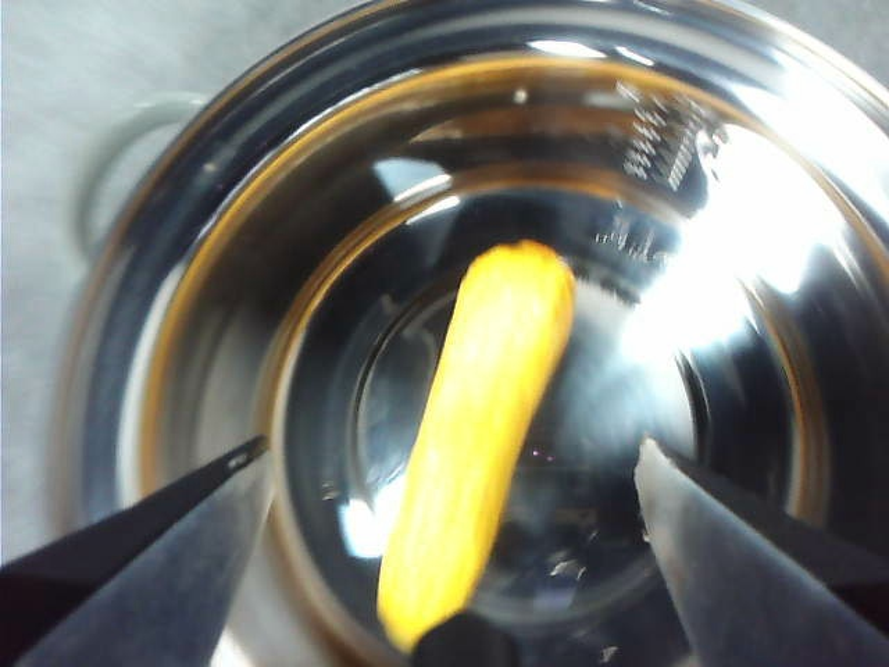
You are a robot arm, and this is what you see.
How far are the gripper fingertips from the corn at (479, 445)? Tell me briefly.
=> 58 mm in a straight line.
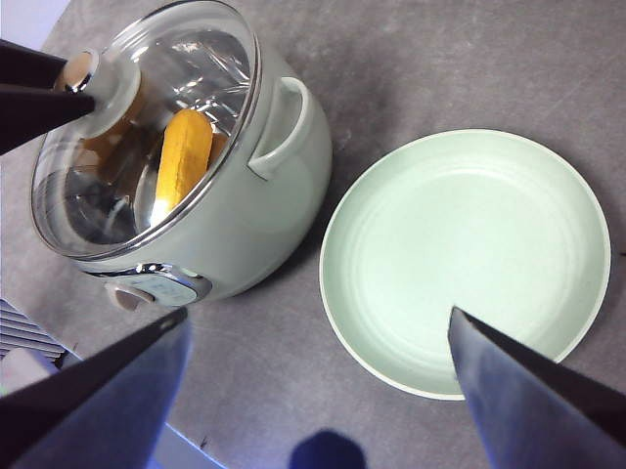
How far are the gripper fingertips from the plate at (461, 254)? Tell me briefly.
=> 225 mm in a straight line.
